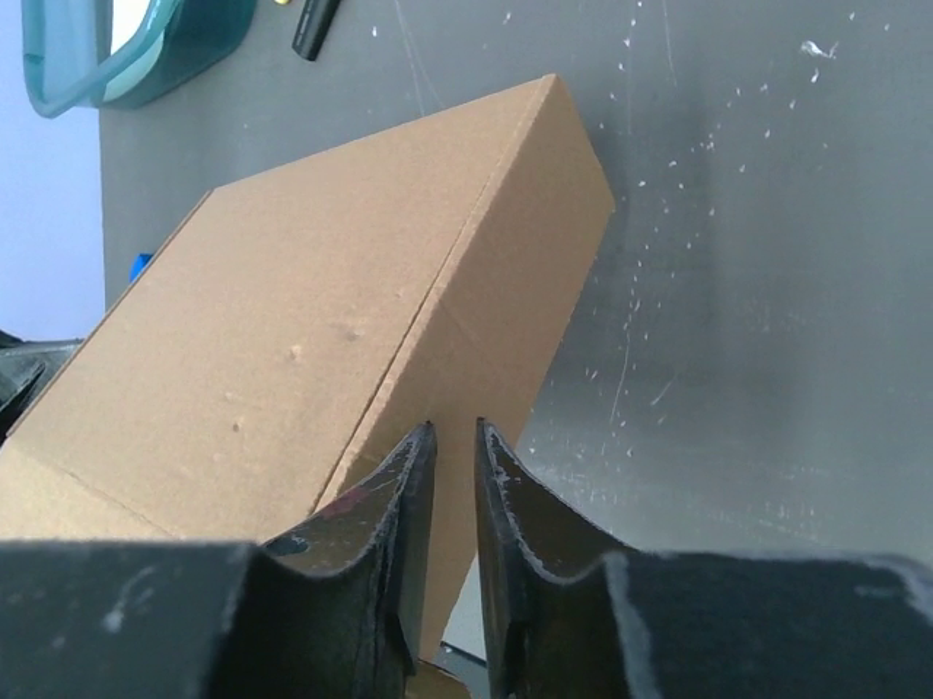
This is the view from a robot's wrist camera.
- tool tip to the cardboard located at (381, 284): 5 centimeters.
